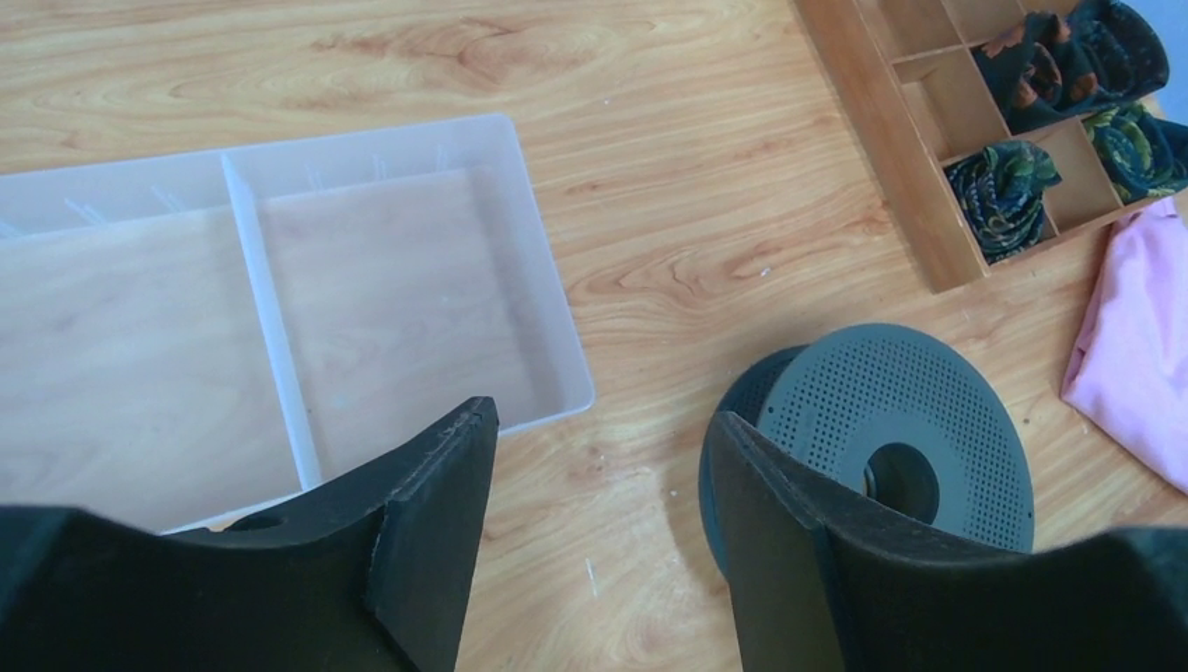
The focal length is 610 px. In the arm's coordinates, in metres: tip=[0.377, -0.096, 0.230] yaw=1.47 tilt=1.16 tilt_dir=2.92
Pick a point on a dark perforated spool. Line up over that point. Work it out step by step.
Dark perforated spool: pixel (872, 391)
Going straight down, the gripper lands at: (505, 469)
Gap right in the picture ≈ 0.204 m
Gap up in the picture ≈ 0.049 m
Picture right, in the arm's axes = (cos(yaw), sin(yaw)) = (cos(1.47), sin(1.47)) = (0.101, 0.995)
Picture up, in the arm's axes = (-sin(yaw), cos(yaw)) = (-0.995, 0.101)
Move = gap right × picture right + gap up × picture up = 0.204 × (0.101, 0.995) + 0.049 × (-0.995, 0.101) = (-0.028, 0.208) m
New position = tip + move = (0.377, -0.096) + (-0.028, 0.208) = (0.349, 0.112) m
Length of the move = √((-0.028)² + 0.208²) = 0.210 m
Lined up to begin with (within 0.02 m)? 0.210 ≥ 0.02, so no
